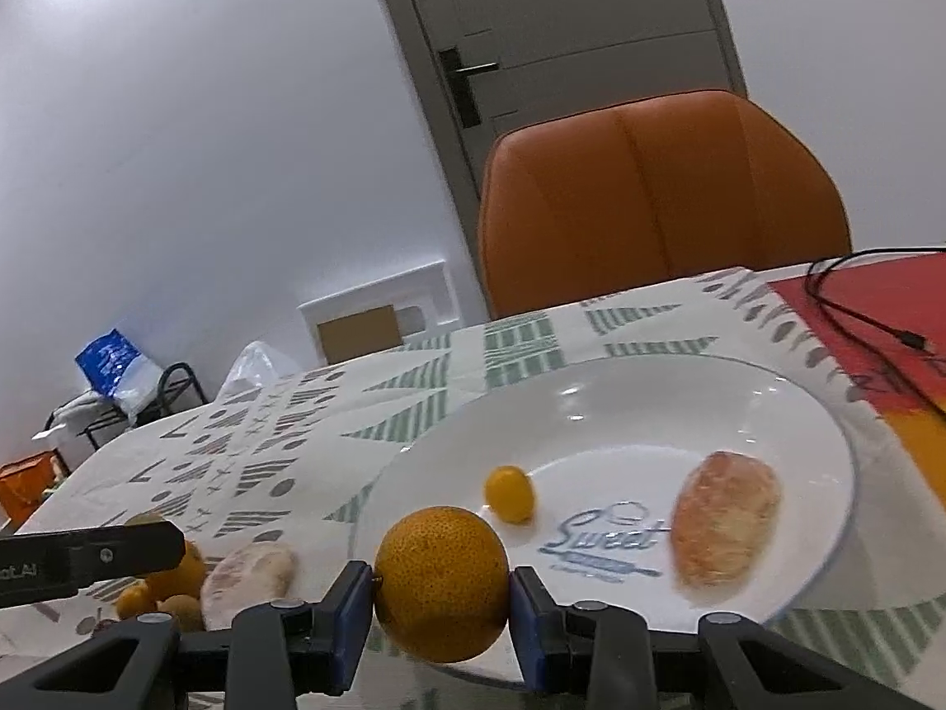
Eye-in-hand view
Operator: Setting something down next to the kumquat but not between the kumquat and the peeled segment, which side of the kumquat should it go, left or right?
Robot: left
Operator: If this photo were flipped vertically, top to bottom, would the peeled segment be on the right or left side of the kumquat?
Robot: right
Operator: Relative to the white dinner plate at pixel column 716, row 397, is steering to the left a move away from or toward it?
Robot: away from
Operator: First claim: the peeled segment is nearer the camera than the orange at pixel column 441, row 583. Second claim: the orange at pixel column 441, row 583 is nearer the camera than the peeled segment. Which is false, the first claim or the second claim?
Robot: the first claim
